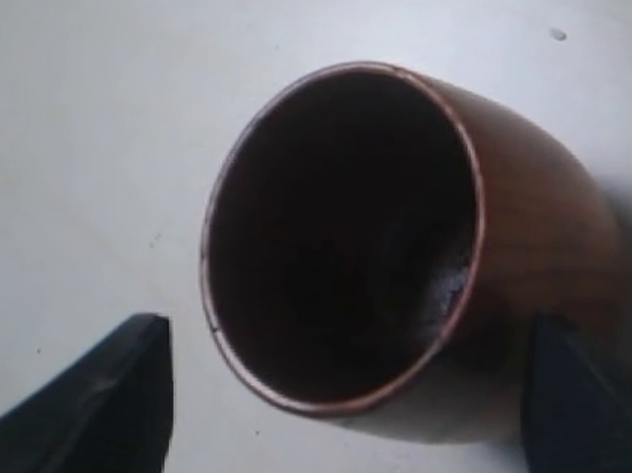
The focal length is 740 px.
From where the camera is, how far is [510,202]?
12.1 cm

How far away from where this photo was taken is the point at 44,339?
330 mm

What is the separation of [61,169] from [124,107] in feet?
0.155

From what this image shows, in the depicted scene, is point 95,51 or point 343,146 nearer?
point 343,146

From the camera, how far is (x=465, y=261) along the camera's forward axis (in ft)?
0.631

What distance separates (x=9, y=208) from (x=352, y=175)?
251mm

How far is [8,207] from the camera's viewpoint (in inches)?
14.74

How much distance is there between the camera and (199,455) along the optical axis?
10.12 inches

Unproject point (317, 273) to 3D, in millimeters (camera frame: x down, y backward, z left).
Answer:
(9, -181, 0)

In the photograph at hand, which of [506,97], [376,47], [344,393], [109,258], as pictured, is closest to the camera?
[344,393]

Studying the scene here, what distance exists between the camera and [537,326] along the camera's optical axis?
0.114m

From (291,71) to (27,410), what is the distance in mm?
194

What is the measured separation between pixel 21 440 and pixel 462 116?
8.1cm

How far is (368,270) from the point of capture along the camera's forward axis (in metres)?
0.195

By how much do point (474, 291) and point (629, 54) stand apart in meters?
0.106

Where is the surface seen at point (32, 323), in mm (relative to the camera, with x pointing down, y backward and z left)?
(37, -339, 123)

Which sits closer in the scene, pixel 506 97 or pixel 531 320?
pixel 531 320

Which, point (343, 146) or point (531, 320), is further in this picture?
point (343, 146)

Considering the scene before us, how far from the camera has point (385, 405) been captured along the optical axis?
0.122 meters

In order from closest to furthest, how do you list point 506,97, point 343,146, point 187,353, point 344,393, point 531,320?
point 531,320, point 344,393, point 343,146, point 506,97, point 187,353

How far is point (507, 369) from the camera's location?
12.8 centimetres

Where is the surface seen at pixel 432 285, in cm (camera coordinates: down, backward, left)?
(1.3, -19.6, -3.1)
